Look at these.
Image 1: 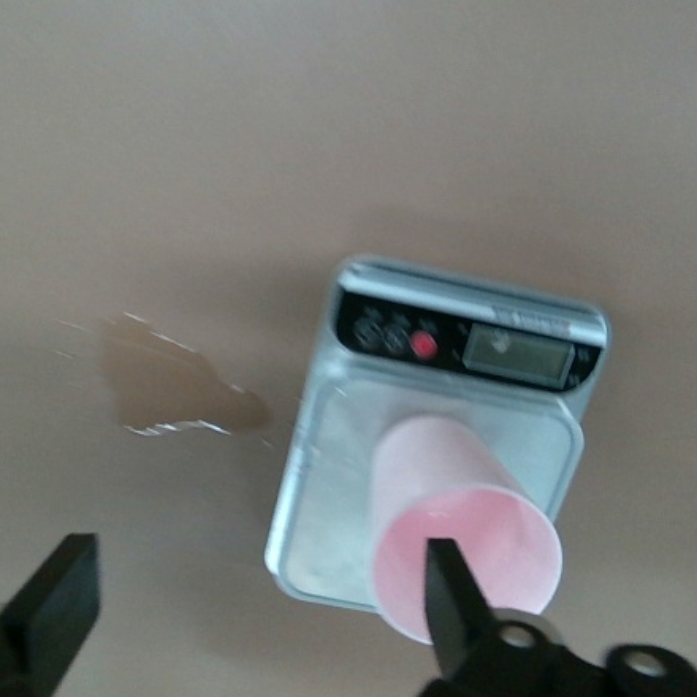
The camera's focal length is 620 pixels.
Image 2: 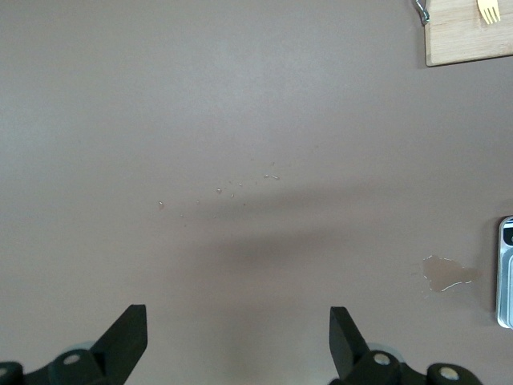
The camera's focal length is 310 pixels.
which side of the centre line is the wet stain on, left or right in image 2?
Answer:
right
